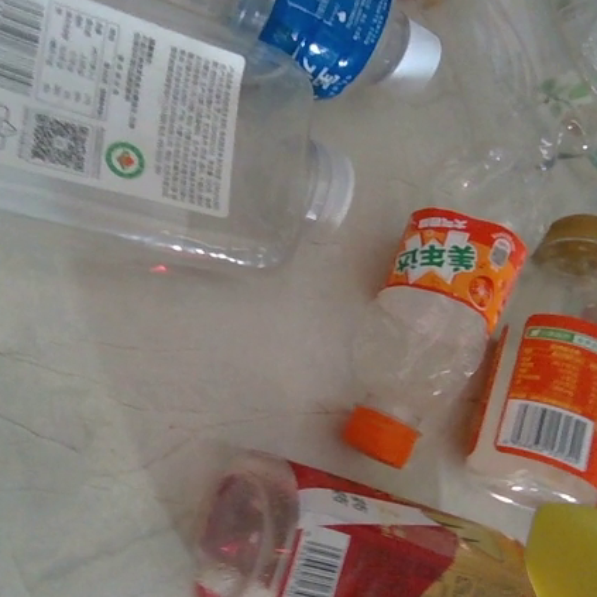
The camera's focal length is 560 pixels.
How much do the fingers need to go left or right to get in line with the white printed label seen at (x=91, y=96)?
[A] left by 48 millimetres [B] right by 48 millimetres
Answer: [A]
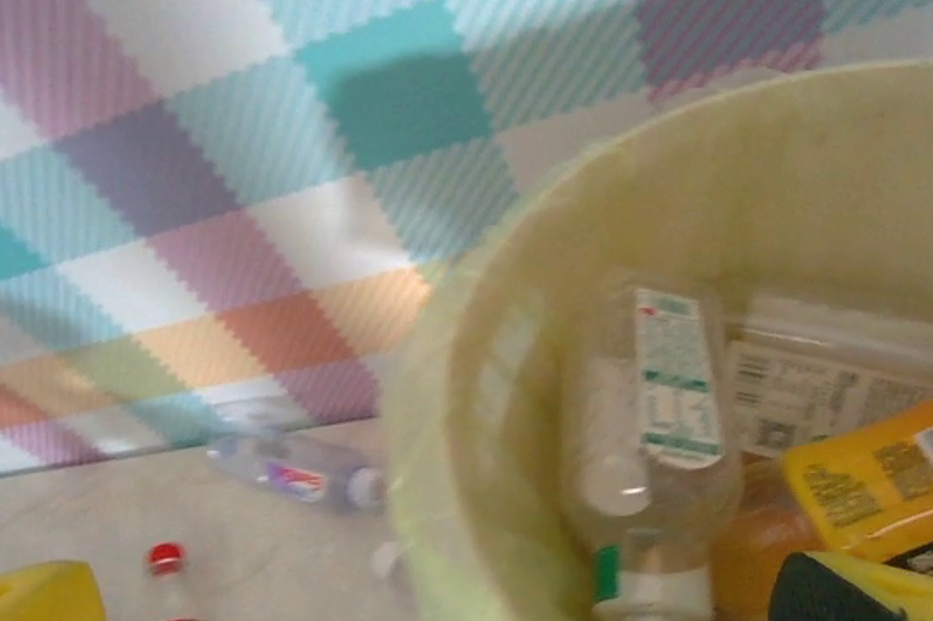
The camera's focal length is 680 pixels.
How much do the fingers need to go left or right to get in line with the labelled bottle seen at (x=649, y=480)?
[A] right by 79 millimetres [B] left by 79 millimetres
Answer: [A]
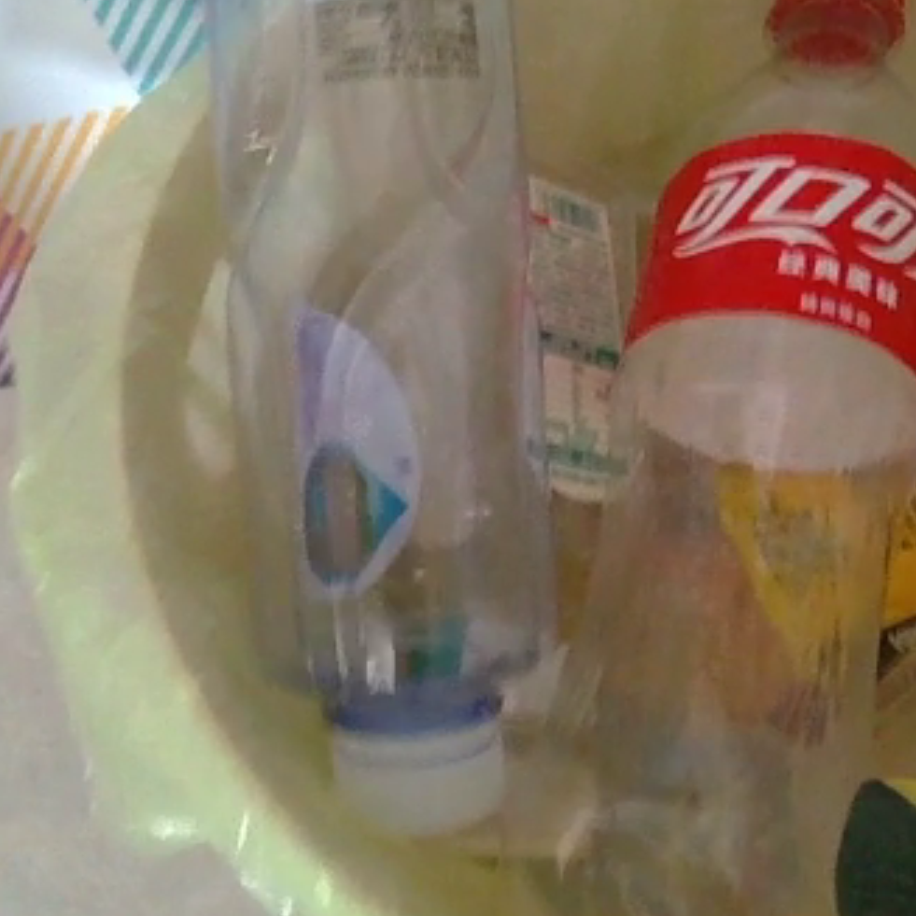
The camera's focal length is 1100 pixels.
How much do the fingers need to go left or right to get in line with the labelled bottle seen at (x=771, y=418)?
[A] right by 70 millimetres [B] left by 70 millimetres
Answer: [A]
